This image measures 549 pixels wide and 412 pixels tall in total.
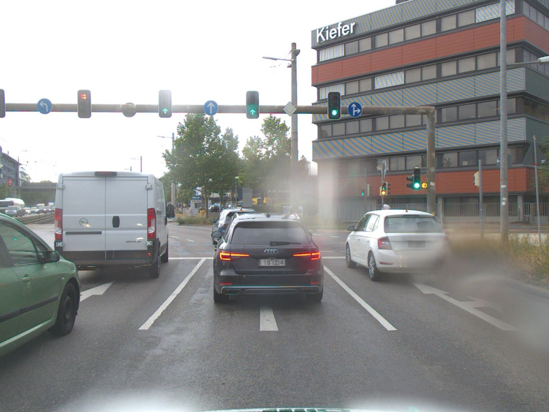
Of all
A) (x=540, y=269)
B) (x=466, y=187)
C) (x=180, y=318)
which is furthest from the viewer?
(x=466, y=187)

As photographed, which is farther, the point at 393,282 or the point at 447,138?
the point at 447,138

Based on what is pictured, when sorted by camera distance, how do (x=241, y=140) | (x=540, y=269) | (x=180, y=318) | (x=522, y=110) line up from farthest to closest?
(x=241, y=140), (x=522, y=110), (x=540, y=269), (x=180, y=318)

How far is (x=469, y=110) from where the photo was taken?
54.7 metres

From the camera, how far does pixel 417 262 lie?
11.1 metres

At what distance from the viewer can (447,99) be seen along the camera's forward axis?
165ft

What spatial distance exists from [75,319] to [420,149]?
48698mm

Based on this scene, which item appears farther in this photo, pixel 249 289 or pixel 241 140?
pixel 241 140

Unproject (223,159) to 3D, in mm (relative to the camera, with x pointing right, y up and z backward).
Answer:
(-4920, 4294, -53165)

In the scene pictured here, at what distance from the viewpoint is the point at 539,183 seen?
147ft

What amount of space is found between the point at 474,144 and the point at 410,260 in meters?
40.7

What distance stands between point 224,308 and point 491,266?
24.0ft

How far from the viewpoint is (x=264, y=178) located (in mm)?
47533

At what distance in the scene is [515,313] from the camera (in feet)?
26.4

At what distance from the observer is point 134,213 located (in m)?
11.3

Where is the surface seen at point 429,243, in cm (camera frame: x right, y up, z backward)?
(311, -72, -1112)

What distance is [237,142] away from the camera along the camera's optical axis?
53968 millimetres

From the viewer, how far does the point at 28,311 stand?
5421mm

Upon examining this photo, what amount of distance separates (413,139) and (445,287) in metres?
43.5

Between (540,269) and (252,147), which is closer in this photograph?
(540,269)

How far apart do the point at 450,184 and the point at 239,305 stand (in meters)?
44.7

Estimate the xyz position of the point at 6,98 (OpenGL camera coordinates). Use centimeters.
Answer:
(-1032, 395, -2132)

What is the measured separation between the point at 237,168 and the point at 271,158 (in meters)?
6.21
